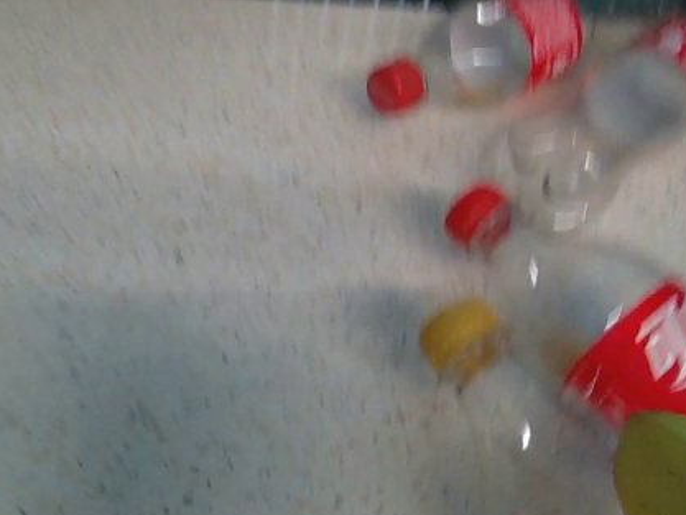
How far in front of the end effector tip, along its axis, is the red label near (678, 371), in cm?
~9.6 centimetres.
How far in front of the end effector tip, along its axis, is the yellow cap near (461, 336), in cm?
~11.6 centimetres.
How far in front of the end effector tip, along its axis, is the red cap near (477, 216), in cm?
~17.8 centimetres.
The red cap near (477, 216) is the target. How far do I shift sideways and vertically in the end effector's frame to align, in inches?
Right: 3.0 inches; down: 2.2 inches.
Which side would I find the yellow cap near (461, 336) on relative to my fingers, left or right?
Right.
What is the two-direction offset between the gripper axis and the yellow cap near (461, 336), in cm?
Right: 5.8 centimetres; down: 7.0 centimetres.
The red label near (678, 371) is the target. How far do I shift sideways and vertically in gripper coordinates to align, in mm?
Right: 125 millimetres; down: 69 millimetres.
